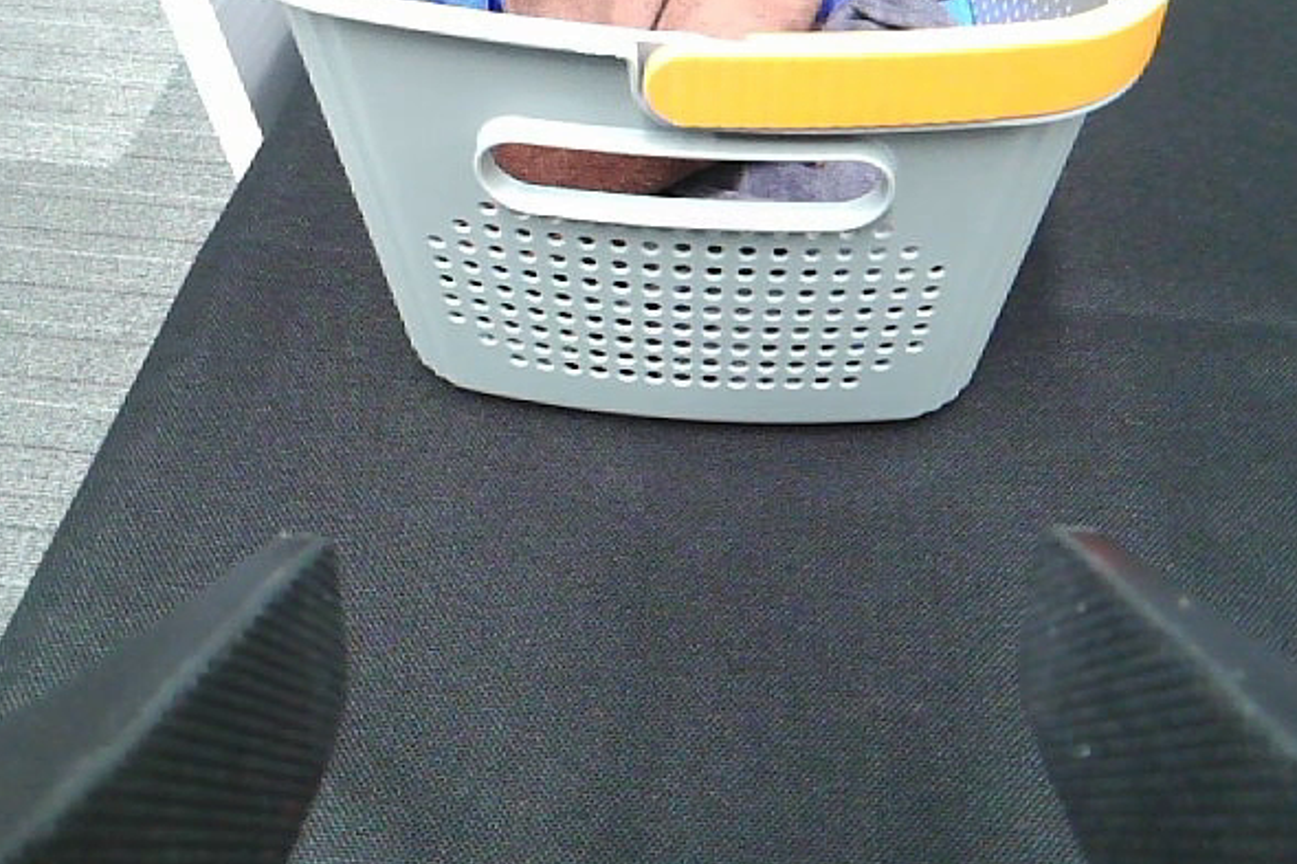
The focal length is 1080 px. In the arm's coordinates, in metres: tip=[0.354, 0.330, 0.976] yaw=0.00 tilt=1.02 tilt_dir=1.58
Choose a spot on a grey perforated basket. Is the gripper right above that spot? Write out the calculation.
Grey perforated basket: pixel (686, 317)
Going straight down, the gripper lands: below the image
Offset right in the image ≈ 0.004 m
Offset up in the image ≈ 0.179 m
Image right, in the arm's axes = (cos(yaw), sin(yaw)) = (cos(0.00), sin(0.00)) = (1.000, 0.000)
Image up, in the arm's axes = (-sin(yaw), cos(yaw)) = (0.000, 1.000)
Move = offset right × image right + offset up × image up = 0.004 × (1.000, 0.000) + 0.179 × (0.000, 1.000) = (0.004, 0.179) m
Goal = tip + move = (0.354, 0.330) + (0.004, 0.179) = (0.358, 0.509) m
Distance to move = √(0.004² + 0.179²) = 0.179 m
Lined up (within 0.02 m)? 0.179 ≥ 0.02, so no
